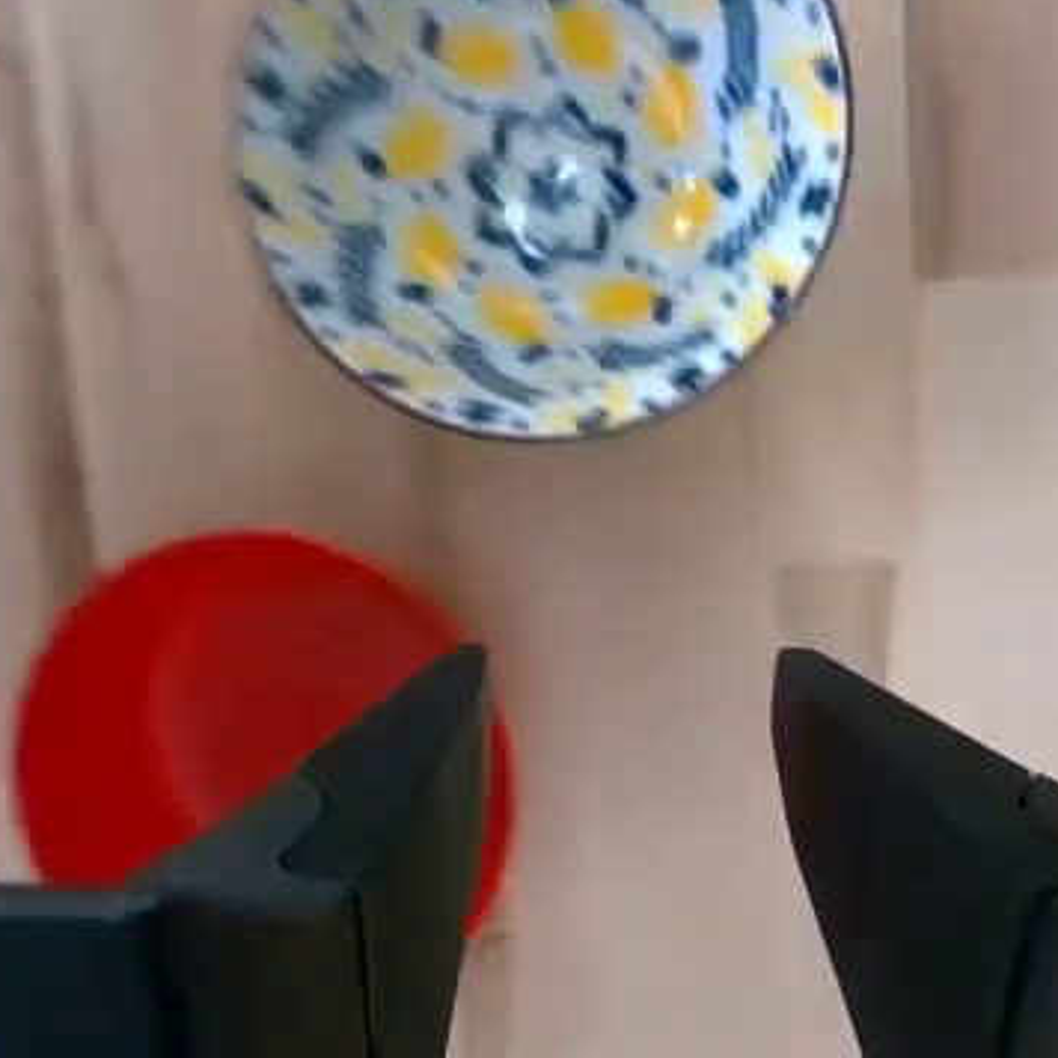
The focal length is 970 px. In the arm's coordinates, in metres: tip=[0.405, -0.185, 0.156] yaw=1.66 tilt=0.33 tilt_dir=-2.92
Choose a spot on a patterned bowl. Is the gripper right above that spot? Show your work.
Patterned bowl: at (539, 194)
Going straight down, the gripper lands at: (626, 587)
Offset right in the picture: about -0.021 m
Offset up in the picture: about 0.099 m
Picture right, in the arm's axes = (cos(yaw), sin(yaw)) = (cos(1.66), sin(1.66)) = (-0.089, 0.996)
Picture up, in the arm's axes = (-sin(yaw), cos(yaw)) = (-0.996, -0.089)
Move = offset right * picture right + offset up * picture up = -0.021 * (-0.089, 0.996) + 0.099 * (-0.996, -0.089) = (-0.097, -0.030) m
New position = tip + move = (0.405, -0.185) + (-0.097, -0.030) = (0.308, -0.215) m
Length of the move = sqrt((-0.097)^2 + (-0.030)^2) = 0.102 m
Lined up (within 0.02 m)? 0.102 >= 0.02, so no
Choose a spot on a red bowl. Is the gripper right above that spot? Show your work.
Red bowl: at (197, 729)
Going straight down, the gripper lands at: (626, 587)
Offset right in the picture: about -0.122 m
Offset up in the picture: about -0.040 m
Picture right, in the arm's axes = (cos(yaw), sin(yaw)) = (cos(1.66), sin(1.66)) = (-0.089, 0.996)
Picture up, in the arm's axes = (-sin(yaw), cos(yaw)) = (-0.996, -0.089)
Move = offset right * picture right + offset up * picture up = -0.122 * (-0.089, 0.996) + (-0.040) * (-0.996, -0.089) = (0.051, -0.118) m
New position = tip + move = (0.405, -0.185) + (0.051, -0.118) = (0.456, -0.303) m
Length of the move = sqrt(0.051^2 + (-0.118)^2) = 0.129 m
Lined up (within 0.02 m)? 0.129 >= 0.02, so no
